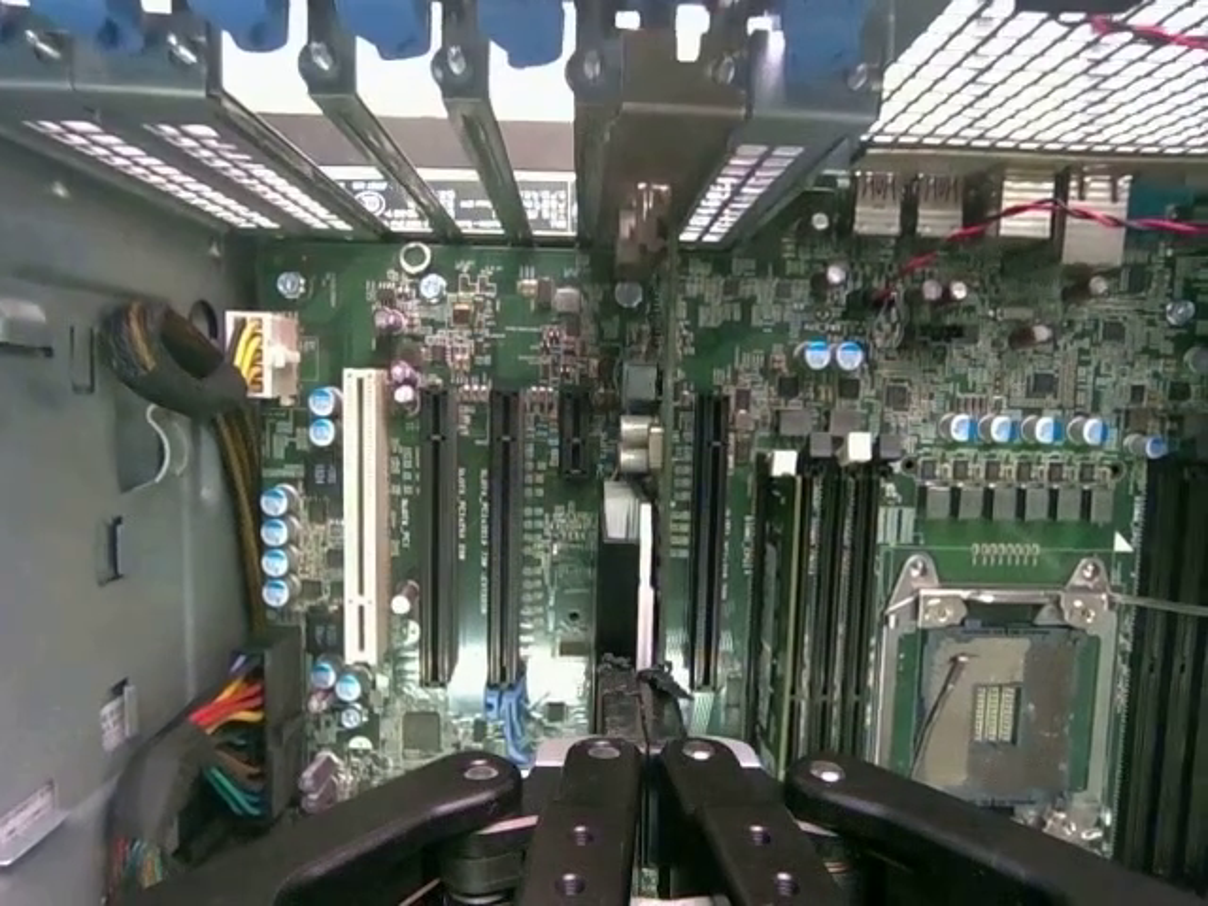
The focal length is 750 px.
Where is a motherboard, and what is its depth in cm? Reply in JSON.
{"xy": [882, 461], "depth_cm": 21.1}
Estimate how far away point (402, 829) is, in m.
0.09
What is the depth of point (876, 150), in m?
0.19
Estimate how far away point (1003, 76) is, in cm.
14.3
